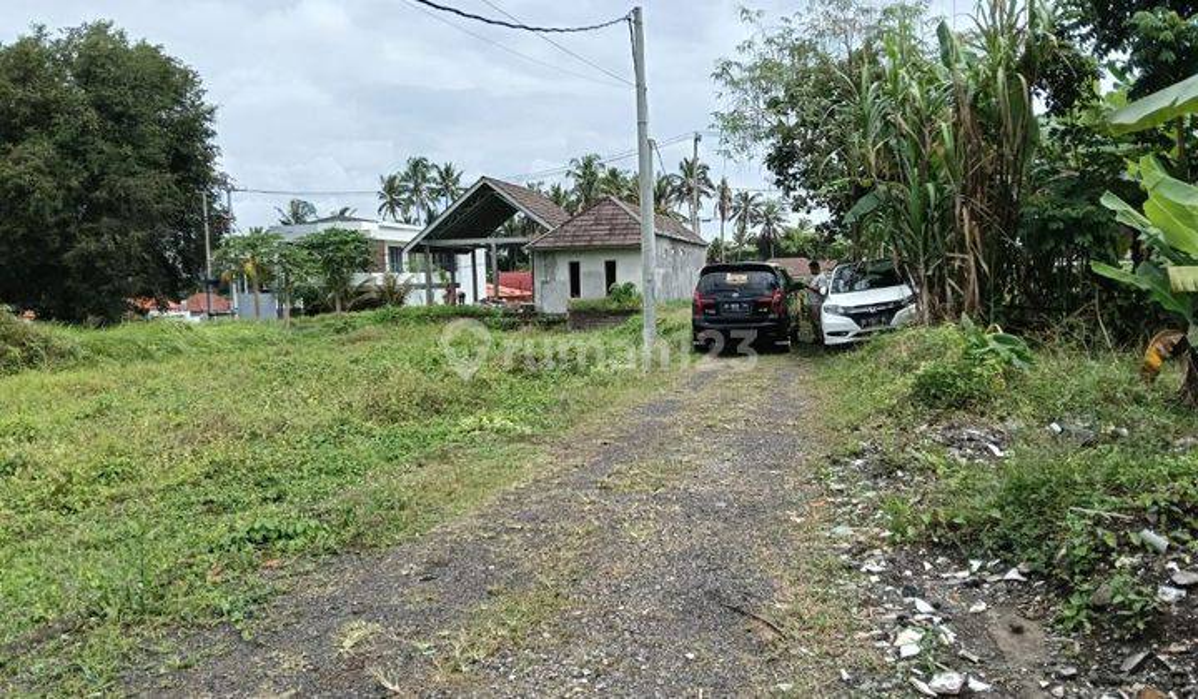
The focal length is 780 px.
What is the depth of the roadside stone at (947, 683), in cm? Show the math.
Edges: (927, 683), (965, 685)
Actual size: about 14.1 cm
Apparent size = sqrt((965 - 927)^2 + (685 - 683)^2) = 38 px
Depth = focal length * actual size / apparent size = 780 * 14.1 / 38 = 289.4 cm
